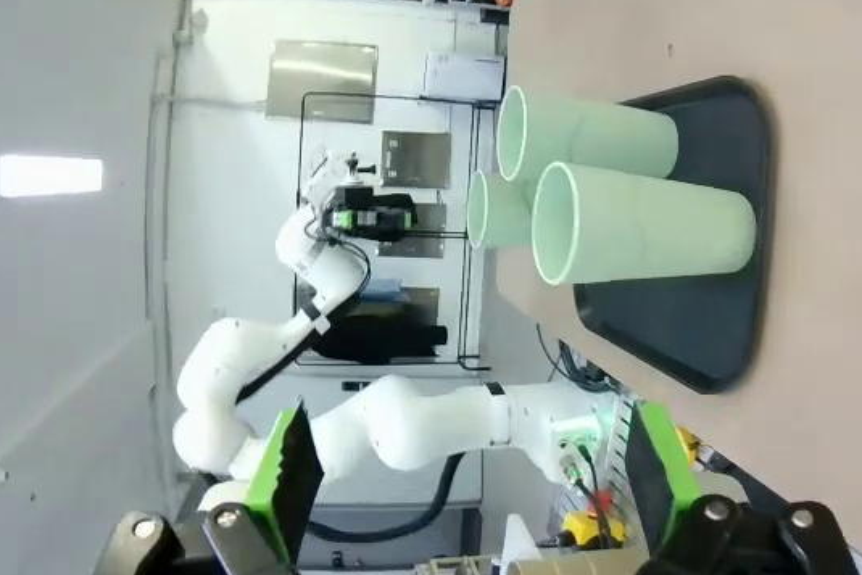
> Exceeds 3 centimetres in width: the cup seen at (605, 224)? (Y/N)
Y
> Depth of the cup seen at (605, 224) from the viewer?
37.2 centimetres
